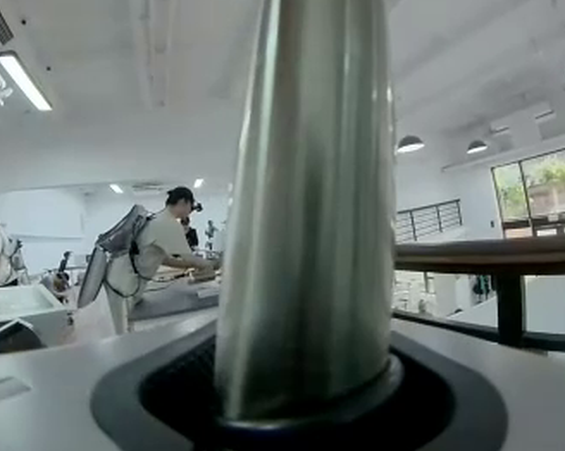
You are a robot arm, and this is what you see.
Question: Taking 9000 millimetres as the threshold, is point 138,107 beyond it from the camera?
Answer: no

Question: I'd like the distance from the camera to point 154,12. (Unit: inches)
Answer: 74.4 inches from the camera.

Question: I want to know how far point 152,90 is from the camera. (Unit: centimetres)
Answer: That's 328.2 centimetres.

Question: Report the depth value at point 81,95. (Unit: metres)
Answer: Roughly 2.978 metres.

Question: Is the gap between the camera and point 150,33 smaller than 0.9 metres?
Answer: no

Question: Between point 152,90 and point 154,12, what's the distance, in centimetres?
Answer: I'd say 153.4 centimetres.

